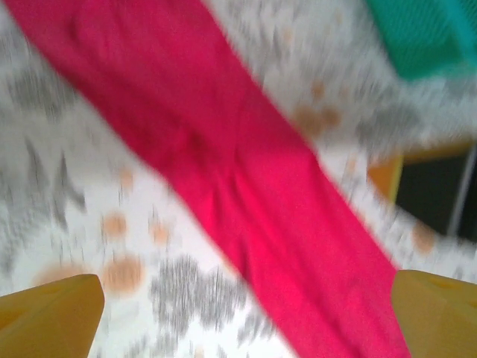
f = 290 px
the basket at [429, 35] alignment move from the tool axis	25.0 cm to the right and 7.7 cm up
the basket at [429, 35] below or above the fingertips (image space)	above
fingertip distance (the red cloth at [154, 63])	24.5 cm
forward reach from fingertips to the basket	36.2 cm
